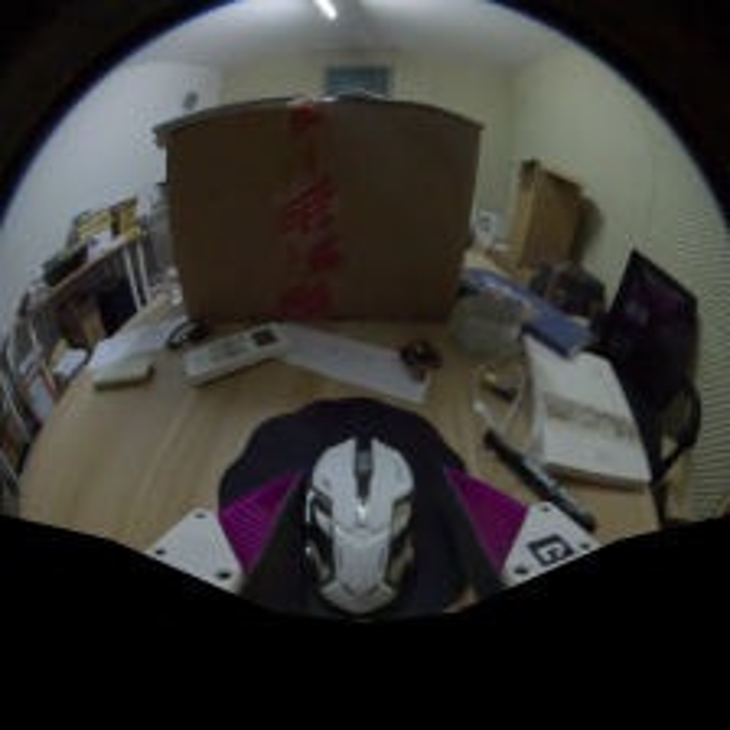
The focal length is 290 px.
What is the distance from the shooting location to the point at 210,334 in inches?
14.50

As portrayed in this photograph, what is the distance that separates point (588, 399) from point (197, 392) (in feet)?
1.518

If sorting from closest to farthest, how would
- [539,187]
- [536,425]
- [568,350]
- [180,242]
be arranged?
1. [536,425]
2. [180,242]
3. [568,350]
4. [539,187]

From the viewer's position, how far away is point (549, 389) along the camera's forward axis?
28.1 centimetres

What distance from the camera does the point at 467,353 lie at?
36.2 cm

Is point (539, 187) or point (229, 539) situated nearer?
point (229, 539)

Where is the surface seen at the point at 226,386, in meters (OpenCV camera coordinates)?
(-0.153, 0.024, 0.287)

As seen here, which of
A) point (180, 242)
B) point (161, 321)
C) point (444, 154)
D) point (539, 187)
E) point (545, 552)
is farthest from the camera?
point (539, 187)

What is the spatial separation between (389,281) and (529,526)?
0.344m

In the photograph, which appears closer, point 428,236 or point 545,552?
point 545,552

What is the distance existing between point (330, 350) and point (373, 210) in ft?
0.597

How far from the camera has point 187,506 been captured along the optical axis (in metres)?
0.171

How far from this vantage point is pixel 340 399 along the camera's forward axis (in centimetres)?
28.1

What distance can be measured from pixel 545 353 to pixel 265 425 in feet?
1.203

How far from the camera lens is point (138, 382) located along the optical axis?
27.6cm

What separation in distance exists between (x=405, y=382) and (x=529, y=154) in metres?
3.308

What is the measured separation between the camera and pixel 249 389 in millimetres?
286

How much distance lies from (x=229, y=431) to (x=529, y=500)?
27.5 cm

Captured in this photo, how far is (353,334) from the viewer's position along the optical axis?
0.384 m

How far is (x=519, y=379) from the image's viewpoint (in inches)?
12.71

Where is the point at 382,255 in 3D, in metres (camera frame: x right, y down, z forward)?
(0.023, -0.141, 0.351)

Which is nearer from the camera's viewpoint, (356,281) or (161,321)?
(356,281)

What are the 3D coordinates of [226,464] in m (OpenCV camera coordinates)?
(-0.118, 0.085, 0.210)
